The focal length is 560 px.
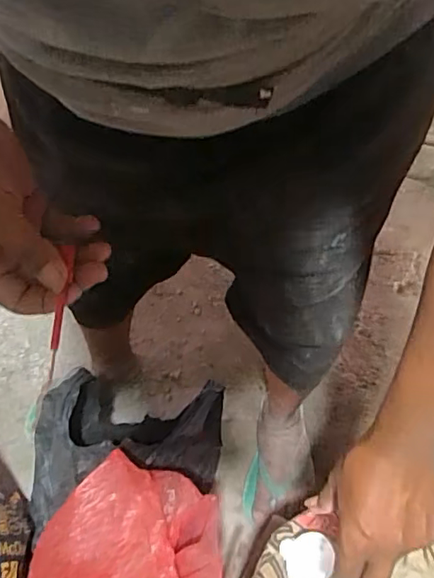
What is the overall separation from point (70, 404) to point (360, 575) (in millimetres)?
469

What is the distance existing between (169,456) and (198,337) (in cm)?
36.9

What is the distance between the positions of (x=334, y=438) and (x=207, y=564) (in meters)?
0.564

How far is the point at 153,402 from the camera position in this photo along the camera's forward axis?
1096 millimetres

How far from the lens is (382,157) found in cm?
51.4

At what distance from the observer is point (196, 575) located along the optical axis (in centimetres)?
60.7

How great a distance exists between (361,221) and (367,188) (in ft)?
0.128

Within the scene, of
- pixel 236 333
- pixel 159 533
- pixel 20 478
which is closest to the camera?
pixel 159 533

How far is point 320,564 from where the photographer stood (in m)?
0.622

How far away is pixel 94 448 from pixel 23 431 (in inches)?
14.47

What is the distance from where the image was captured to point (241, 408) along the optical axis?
43.26 inches

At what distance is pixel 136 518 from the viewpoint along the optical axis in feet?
2.253

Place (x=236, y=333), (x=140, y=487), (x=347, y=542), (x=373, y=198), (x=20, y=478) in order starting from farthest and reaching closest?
(x=236, y=333) → (x=20, y=478) → (x=140, y=487) → (x=373, y=198) → (x=347, y=542)

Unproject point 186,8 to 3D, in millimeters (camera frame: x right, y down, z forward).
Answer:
(-14, -124, 251)

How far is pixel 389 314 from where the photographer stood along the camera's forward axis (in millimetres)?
1251

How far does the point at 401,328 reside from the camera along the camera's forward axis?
1.230 m

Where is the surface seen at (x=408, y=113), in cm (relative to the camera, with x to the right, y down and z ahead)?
(16.3, -14.9, 48.9)

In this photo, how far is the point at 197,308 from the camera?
1241 mm

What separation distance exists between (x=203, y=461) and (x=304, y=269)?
446 millimetres

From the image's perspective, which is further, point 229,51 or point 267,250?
point 267,250

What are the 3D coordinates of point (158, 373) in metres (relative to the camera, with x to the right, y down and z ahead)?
(-0.123, 0.180, 1.153)

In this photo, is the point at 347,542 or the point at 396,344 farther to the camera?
the point at 396,344

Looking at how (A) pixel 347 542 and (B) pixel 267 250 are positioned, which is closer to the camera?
(A) pixel 347 542
